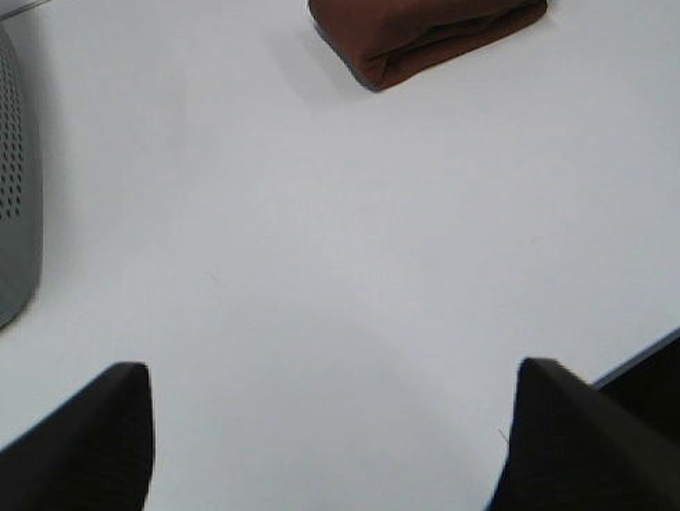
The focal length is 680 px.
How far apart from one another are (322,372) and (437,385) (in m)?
0.065

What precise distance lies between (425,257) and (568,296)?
0.087 metres

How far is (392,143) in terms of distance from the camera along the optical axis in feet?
1.610

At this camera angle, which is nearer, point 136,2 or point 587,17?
point 587,17

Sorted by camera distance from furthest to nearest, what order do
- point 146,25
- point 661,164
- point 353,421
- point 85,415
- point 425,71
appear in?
point 146,25, point 425,71, point 661,164, point 353,421, point 85,415

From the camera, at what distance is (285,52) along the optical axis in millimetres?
565

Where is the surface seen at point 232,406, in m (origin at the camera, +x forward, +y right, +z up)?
(0.389, -0.061, -0.085)

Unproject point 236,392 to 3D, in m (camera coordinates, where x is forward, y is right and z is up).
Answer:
(0.393, -0.059, -0.078)

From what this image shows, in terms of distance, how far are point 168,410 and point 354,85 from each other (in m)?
0.283

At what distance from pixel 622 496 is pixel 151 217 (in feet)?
1.411

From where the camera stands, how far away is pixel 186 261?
0.452m

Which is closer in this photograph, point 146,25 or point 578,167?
point 578,167

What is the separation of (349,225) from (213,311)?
0.342 feet

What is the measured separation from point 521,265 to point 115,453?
13.73 inches

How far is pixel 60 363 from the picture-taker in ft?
1.374

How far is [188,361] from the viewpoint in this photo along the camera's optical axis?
409mm

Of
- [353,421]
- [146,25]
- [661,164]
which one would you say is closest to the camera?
[353,421]

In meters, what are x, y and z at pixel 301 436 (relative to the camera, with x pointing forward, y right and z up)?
(0.374, -0.021, -0.097)

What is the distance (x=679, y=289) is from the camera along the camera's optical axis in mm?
399

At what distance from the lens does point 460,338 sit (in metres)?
0.397

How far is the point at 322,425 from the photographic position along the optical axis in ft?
1.234

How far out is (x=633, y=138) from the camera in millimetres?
467

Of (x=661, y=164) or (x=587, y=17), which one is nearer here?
(x=661, y=164)
